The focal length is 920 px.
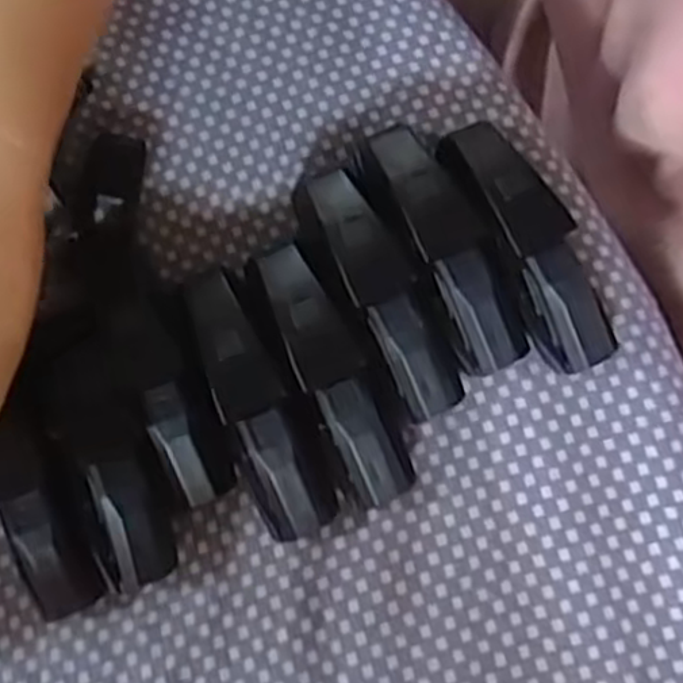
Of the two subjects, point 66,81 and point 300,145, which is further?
point 300,145

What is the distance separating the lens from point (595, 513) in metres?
0.268

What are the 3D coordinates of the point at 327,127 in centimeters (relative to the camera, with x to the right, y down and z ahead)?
(-0.4, -6.5, 27.4)

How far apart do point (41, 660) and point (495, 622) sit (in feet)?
0.391

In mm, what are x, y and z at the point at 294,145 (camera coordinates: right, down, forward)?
(-14, -60, 274)

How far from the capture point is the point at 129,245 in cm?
26.6

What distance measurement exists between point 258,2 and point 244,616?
0.177 metres

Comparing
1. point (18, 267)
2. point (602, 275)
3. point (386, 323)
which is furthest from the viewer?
point (602, 275)

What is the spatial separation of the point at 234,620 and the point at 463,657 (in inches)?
2.34

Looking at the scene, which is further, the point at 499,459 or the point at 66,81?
the point at 499,459

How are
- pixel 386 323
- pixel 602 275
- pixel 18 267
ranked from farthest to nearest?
pixel 602 275, pixel 386 323, pixel 18 267

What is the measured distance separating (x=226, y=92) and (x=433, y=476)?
0.413 ft

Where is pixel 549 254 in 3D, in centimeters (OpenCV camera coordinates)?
(5.5, -2.4, 25.3)

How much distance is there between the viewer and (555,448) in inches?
10.58

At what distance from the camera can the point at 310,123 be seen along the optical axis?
0.274 m

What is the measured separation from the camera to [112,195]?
26.6 cm

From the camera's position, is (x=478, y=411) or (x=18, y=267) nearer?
(x=18, y=267)

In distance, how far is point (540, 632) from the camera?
0.869 ft

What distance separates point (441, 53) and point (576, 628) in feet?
0.535

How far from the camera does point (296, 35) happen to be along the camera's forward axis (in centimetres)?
27.5

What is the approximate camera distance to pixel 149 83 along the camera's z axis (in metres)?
0.271

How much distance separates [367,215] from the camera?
0.260 metres

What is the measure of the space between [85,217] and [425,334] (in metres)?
0.103
